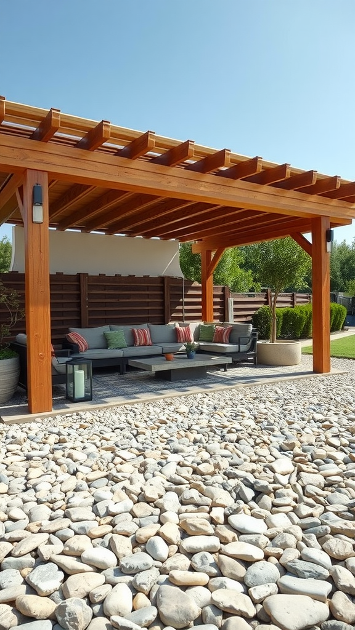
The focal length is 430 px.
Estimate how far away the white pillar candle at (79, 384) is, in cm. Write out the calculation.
Opposite edges: (79, 369), (79, 398)
True size ≈ 36.5 cm
Apparent size = 398 − 369 = 29 px
Depth = focal length × true size / apparent size = 430 × 36.5 / 29 = 541.2 cm
